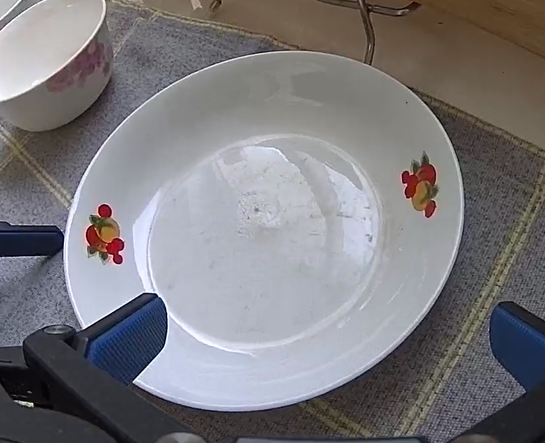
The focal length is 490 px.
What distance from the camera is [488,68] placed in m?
0.26

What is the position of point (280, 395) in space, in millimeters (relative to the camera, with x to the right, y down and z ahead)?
(2, 61, 168)

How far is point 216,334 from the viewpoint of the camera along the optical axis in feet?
0.70

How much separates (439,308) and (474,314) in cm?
1.5

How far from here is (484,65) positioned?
0.864 feet

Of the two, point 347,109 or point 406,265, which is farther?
point 347,109

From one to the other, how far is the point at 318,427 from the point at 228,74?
184 mm

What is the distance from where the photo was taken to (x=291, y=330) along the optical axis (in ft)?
0.68

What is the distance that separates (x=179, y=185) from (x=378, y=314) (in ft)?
0.42

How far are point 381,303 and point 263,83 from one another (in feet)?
0.45

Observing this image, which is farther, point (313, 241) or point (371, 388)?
point (313, 241)

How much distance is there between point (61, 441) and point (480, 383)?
169 mm

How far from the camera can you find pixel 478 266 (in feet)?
0.67

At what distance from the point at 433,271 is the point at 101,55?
24.1 centimetres

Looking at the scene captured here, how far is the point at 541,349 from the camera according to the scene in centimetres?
9.8

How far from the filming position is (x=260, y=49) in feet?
1.00

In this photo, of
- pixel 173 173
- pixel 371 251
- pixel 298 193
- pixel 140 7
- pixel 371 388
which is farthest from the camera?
pixel 140 7

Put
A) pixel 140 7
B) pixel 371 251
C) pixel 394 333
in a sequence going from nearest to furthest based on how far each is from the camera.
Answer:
pixel 394 333 → pixel 371 251 → pixel 140 7

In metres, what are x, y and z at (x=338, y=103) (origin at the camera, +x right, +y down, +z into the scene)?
(0.033, -0.060, 0.246)

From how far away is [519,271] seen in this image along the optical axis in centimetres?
19.9

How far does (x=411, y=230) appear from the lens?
20.7cm

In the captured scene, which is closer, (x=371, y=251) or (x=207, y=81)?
(x=371, y=251)

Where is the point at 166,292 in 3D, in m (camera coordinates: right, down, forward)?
(-0.050, 0.033, 0.231)
